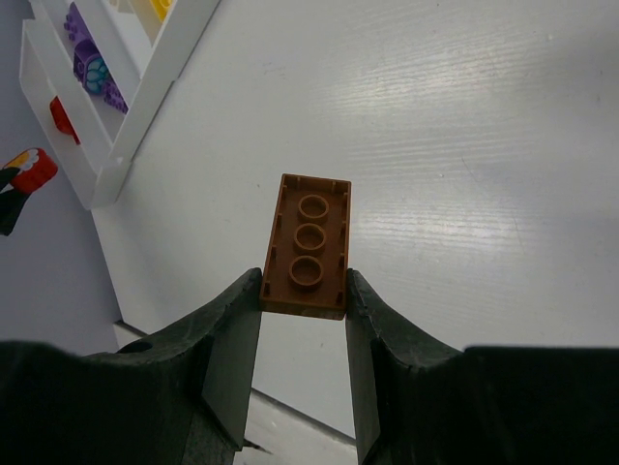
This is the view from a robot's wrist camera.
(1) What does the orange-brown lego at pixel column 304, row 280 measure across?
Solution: Maybe 3.2 centimetres.
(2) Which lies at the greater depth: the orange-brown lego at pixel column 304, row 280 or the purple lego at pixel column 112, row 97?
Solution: The more distant is the purple lego.
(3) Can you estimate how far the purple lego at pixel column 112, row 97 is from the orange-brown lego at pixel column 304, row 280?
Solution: About 46.7 centimetres apart.
